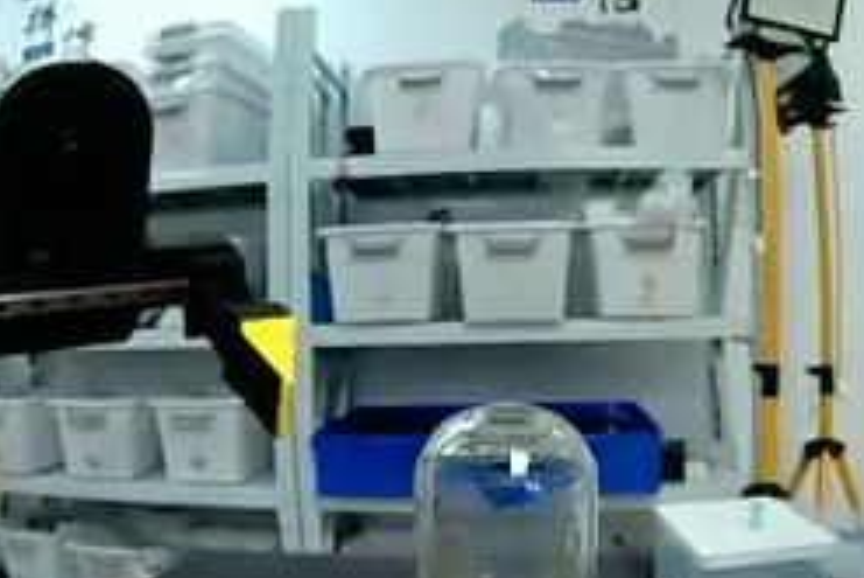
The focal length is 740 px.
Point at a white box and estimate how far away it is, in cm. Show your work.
Location: (508, 257)
Opposite edges: (459, 271), (568, 271)
Apparent size = 568 - 459 = 109 px
True size ≈ 25.1 cm
Depth = focal length × true size / apparent size = 740 × 25.1 / 109 = 170.4 cm
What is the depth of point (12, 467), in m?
1.819
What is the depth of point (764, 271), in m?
1.652
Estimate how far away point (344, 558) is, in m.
0.664
